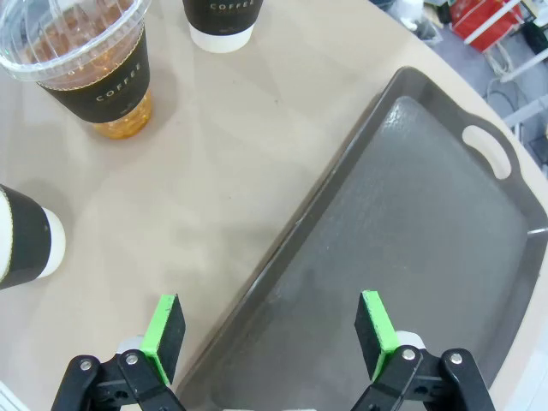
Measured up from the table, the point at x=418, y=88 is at 16 millimeters.
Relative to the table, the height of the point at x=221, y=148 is 0 millimeters.
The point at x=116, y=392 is 154 millimeters above the table.
